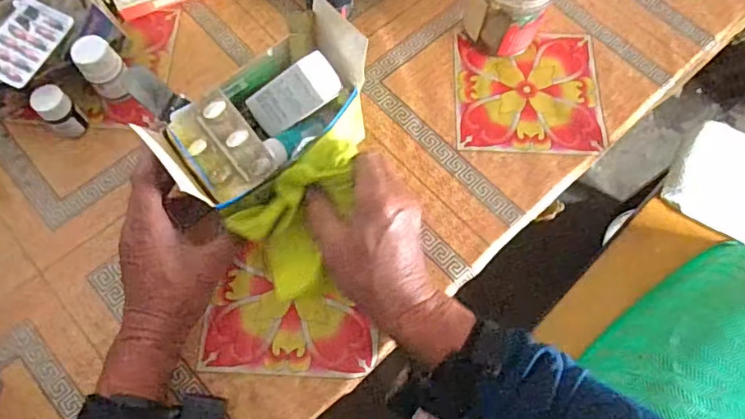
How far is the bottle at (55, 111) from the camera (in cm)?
52.4
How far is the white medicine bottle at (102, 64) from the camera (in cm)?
53.1
